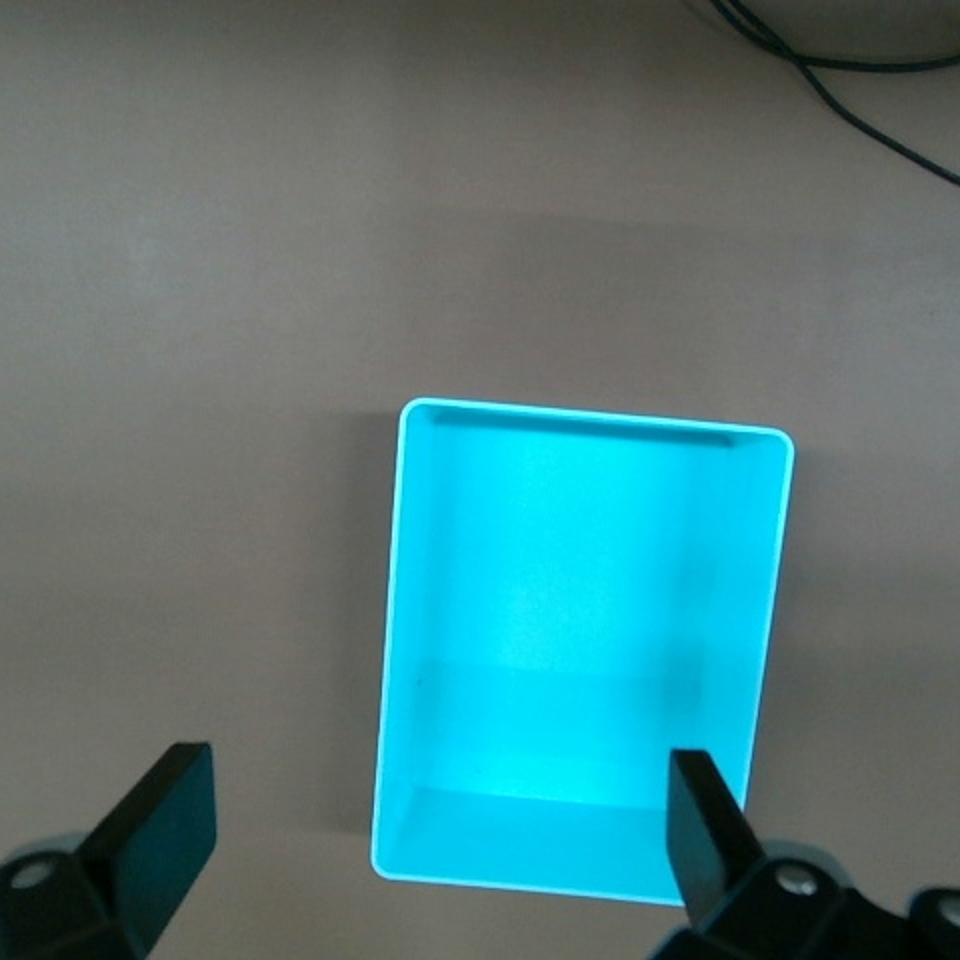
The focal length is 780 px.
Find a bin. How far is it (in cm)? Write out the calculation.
Location: (583, 603)
Edges: (555, 893), (599, 415)
Apparent size = sqrt((599 - 555)^2 + (893 - 415)^2) = 480 px
Actual size: about 32.7 cm
Distance = focal length * actual size / apparent size = 780 * 32.7 / 480 = 53.1 cm
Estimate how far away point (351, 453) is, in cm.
58.0
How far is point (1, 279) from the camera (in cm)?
57.1
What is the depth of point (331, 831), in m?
0.62
